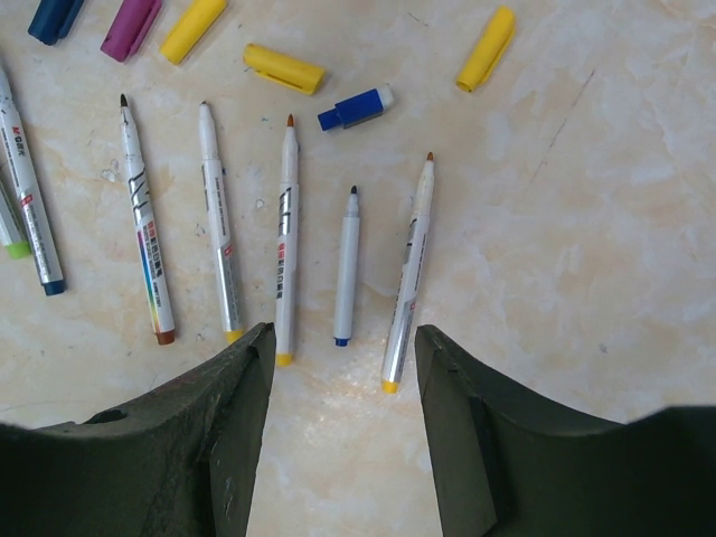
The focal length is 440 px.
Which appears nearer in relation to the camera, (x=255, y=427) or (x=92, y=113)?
(x=255, y=427)

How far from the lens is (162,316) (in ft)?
0.785

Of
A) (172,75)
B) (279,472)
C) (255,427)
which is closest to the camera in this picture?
(255,427)

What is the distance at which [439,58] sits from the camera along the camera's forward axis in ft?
0.757

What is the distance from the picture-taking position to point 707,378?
0.253m

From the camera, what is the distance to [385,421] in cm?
25.6

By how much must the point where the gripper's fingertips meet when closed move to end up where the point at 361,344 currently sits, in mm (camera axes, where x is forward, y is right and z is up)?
(101, 6, -21)

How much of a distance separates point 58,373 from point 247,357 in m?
0.208

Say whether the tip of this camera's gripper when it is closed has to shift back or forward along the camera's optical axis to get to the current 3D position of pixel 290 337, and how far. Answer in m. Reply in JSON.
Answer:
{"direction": "forward", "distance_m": 0.093}

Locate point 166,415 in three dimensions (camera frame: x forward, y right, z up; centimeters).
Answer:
(7.4, -3.3, -2.4)

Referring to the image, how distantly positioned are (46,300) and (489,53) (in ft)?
0.910

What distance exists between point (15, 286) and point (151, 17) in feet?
0.549

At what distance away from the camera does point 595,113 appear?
0.769 ft

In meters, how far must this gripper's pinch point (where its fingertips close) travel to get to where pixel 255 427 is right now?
0.044

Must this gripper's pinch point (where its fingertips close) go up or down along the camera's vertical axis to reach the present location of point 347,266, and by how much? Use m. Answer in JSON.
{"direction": "up", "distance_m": 0.023}

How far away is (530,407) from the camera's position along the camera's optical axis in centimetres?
8.0

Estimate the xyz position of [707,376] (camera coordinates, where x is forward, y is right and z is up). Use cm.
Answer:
(25.3, 20.4, -6.1)

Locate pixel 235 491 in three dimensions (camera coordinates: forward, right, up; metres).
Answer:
(0.098, -0.027, -0.049)

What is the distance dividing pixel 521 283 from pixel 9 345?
0.296m

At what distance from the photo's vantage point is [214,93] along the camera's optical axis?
233mm

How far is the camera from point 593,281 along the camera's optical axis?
246mm

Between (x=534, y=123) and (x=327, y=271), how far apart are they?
5.43 inches

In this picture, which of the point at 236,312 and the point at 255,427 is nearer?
the point at 255,427

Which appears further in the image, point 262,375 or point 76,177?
point 76,177

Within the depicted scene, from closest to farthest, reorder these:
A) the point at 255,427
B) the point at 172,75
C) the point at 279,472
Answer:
the point at 255,427 → the point at 172,75 → the point at 279,472

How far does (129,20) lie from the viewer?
0.721ft

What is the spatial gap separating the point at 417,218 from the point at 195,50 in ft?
0.485
